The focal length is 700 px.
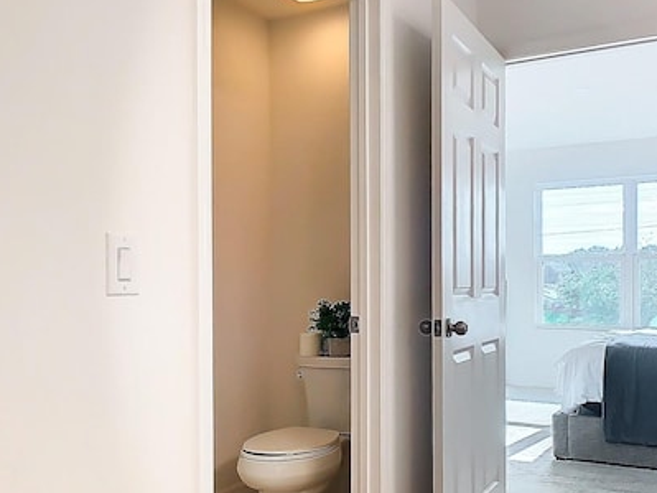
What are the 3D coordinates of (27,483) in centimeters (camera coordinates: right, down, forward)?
(-51, 41, 118)

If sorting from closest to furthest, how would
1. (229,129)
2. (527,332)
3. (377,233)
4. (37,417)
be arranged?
(37,417) → (377,233) → (229,129) → (527,332)

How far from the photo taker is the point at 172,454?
146 centimetres

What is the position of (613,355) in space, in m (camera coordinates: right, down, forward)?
(1.71, 0.65, 4.09)

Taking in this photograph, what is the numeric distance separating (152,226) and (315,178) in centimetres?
212

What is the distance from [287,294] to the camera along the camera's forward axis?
3587 millimetres

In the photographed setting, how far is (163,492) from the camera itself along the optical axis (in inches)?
56.7

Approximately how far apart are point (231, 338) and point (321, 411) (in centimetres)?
60

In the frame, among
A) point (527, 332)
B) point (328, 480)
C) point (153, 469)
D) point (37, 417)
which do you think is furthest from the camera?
point (527, 332)

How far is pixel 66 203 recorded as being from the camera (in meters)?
1.29

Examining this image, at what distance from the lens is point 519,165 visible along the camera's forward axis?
711 cm

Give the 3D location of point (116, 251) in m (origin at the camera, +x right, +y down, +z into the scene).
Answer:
(-0.41, 0.01, 1.37)

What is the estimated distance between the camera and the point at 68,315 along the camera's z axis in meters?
1.27

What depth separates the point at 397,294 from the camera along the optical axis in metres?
2.41

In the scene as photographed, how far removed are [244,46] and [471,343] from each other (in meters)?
1.92

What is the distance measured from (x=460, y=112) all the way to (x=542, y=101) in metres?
3.16

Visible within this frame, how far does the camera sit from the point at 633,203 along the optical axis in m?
6.58

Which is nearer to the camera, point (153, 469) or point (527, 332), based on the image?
point (153, 469)

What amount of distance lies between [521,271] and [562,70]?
2876mm

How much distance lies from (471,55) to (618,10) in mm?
732

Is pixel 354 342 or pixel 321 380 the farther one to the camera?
pixel 321 380

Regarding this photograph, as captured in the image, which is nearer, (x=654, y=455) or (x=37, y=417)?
(x=37, y=417)

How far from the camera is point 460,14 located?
250 centimetres
